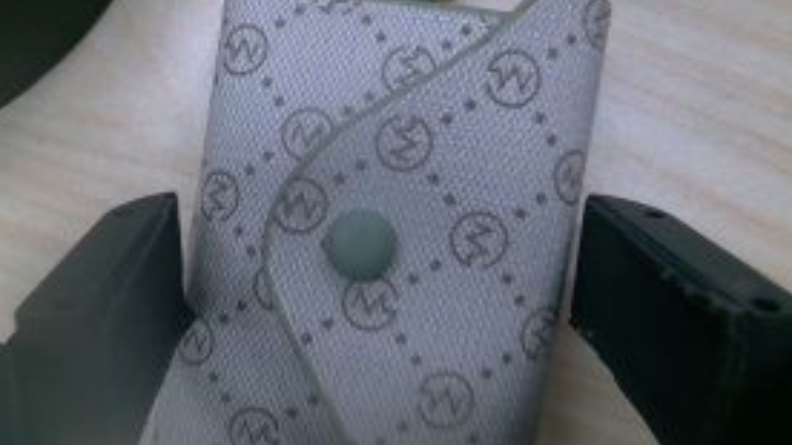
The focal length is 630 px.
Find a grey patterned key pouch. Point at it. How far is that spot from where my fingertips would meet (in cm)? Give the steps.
Where the fingertips would meet: pixel (372, 231), depth ≈ 11.2 cm
Grey patterned key pouch: pixel (342, 429), depth ≈ 9.2 cm
Forward = object depth - fingertip depth = 9.2 - 11.2 = -2.0 cm
Right of the fingertips ≈ -0.6 cm
Down from the fingertips ≈ 2.8 cm
Straight-line distance = √(forward² + right² + down²) = √((-2.0)² + (-0.6)² + 2.8²) = 3.5 cm
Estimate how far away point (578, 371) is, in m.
0.115
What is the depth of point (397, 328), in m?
0.092
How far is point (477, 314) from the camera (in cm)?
9.2
